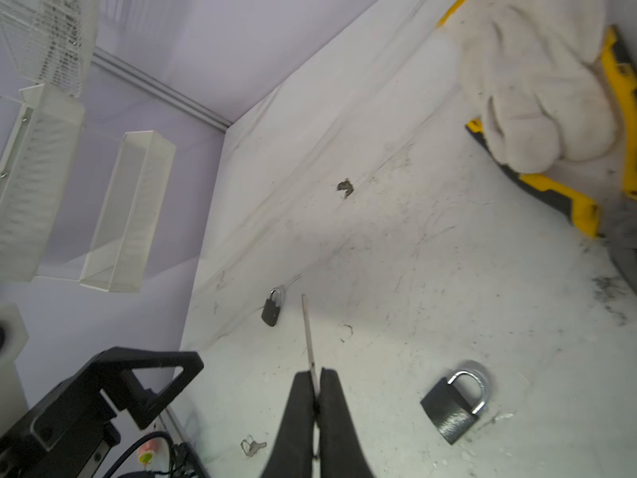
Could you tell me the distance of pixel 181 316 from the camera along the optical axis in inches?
28.88

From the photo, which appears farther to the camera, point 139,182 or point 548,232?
point 139,182

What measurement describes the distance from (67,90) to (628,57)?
73.7 centimetres

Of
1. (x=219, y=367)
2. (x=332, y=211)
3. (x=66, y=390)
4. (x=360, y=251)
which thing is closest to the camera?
(x=66, y=390)

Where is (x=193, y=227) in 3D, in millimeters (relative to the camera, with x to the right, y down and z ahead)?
(-358, -31, 760)

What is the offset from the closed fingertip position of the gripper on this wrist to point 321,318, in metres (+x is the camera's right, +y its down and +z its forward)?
(0.006, 0.044, 0.243)

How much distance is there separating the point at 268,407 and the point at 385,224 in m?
0.284

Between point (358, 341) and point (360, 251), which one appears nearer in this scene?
point (358, 341)

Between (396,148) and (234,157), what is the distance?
1.658 ft

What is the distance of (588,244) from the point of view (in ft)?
0.580

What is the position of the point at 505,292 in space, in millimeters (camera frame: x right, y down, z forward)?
(140, 38, 205)

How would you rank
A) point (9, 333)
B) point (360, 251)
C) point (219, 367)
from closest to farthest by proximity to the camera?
point (9, 333), point (360, 251), point (219, 367)

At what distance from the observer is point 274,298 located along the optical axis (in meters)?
0.422

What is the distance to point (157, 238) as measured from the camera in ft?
2.301

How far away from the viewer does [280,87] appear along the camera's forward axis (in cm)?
57.9

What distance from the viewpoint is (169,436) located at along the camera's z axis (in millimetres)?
564

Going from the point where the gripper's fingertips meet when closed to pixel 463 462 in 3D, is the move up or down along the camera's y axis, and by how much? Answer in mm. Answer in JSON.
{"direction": "down", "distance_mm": 105}

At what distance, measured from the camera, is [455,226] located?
0.791 feet

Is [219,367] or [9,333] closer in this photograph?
[9,333]

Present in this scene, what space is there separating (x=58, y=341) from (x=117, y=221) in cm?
26.4

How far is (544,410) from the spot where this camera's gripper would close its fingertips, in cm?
17.7

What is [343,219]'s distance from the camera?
1.134ft

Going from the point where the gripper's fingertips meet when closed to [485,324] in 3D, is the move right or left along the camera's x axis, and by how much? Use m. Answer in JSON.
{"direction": "right", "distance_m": 0.130}

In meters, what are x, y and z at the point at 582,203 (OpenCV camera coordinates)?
(0.164, -0.021, 0.169)

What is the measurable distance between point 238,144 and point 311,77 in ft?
0.941

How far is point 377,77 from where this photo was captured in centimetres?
35.7

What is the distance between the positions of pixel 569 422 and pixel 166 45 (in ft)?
2.656
